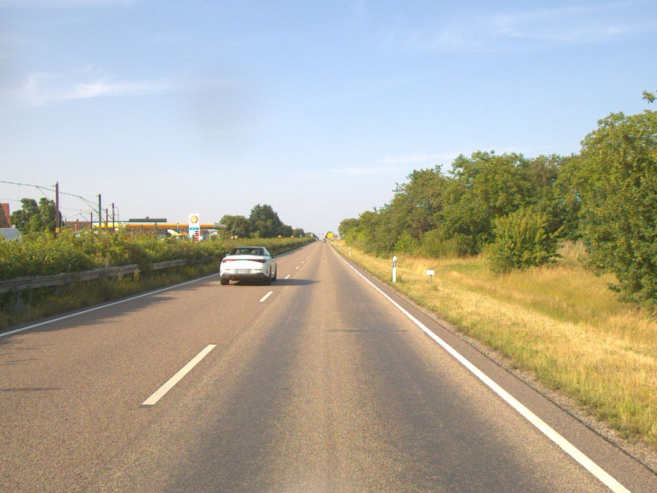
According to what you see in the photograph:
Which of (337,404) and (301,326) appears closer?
(337,404)

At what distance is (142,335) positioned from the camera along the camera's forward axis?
1167 cm

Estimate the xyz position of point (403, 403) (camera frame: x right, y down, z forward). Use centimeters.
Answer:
(73, 146, 680)

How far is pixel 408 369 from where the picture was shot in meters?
8.71

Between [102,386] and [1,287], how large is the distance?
770 centimetres

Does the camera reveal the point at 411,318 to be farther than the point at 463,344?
Yes

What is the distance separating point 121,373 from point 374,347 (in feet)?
12.7

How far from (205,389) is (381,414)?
6.83ft

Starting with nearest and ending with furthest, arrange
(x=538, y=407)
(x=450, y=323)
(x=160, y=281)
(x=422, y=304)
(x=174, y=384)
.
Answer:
1. (x=538, y=407)
2. (x=174, y=384)
3. (x=450, y=323)
4. (x=422, y=304)
5. (x=160, y=281)

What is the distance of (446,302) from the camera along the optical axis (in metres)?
18.5

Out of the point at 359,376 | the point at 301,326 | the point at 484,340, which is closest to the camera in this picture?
the point at 359,376

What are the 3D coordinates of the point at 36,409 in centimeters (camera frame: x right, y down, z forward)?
(-264, 141, 635)

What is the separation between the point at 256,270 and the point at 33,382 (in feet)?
54.1

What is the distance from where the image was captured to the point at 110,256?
21475mm

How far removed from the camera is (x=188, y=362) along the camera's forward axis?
8.99m

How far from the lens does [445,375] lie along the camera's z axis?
26.8 ft

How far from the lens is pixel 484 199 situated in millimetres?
72030

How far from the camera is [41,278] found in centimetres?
1574

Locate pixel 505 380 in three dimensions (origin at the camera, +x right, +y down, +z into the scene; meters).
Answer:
(2.01, 1.45, 7.85)

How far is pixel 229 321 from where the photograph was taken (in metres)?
13.7

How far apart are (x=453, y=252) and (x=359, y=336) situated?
173 ft

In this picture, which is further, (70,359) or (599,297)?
(599,297)

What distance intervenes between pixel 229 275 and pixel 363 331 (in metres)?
12.3
